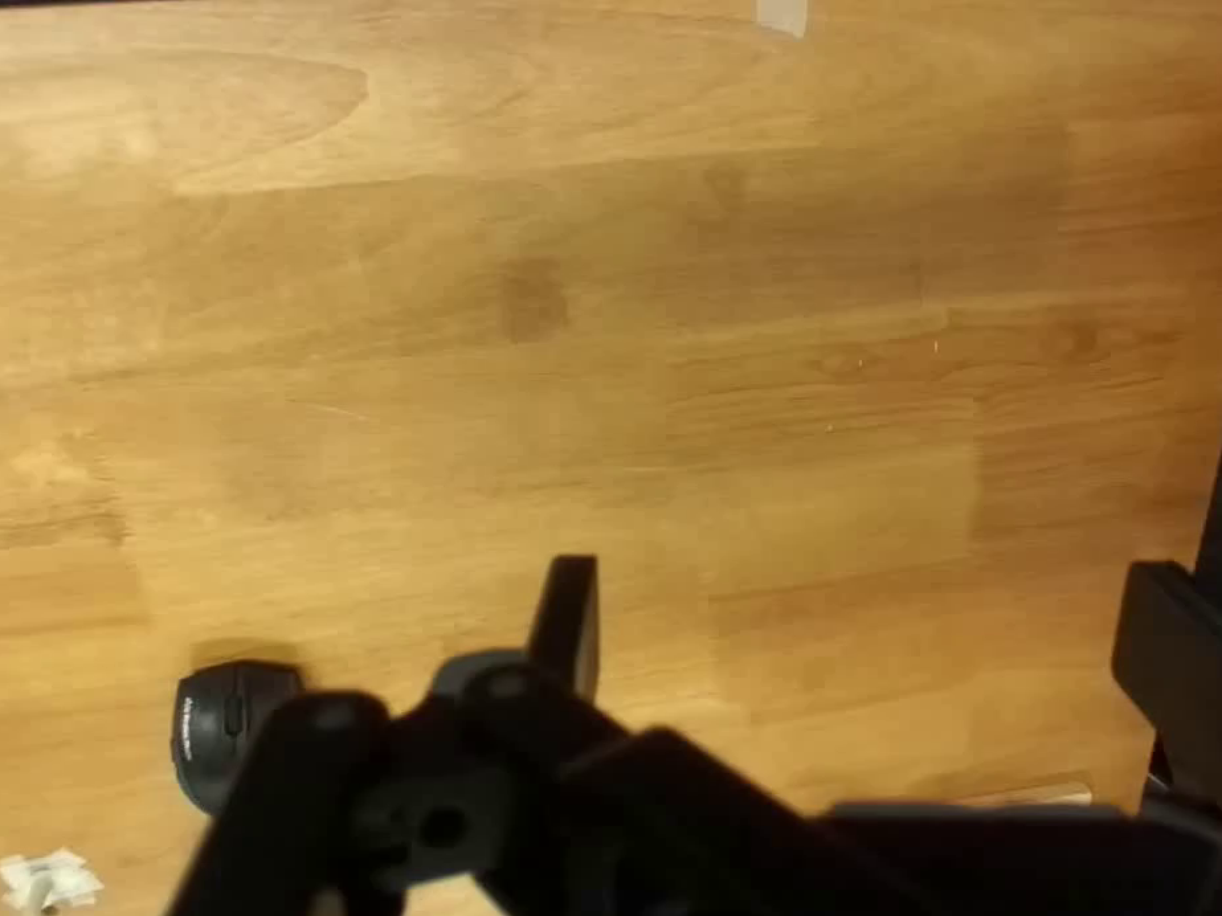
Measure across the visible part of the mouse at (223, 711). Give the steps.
True size ≈ 6.7 cm
Edges: (177, 777), (258, 661)
Size in the image = √((258 - 177)² + (777 - 661)²) = 141 px
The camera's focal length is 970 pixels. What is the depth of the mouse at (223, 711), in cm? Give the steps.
Depth = focal length × true size / size in the image = 970 × 6.7 / 141 = 46.1 cm
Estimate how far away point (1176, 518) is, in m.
0.560
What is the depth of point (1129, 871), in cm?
8.8
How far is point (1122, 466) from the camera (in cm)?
53.7
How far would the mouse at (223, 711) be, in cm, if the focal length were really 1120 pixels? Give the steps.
Depth = focal length × true size / size in the image = 1120 × 6.7 / 141 = 53.2 cm
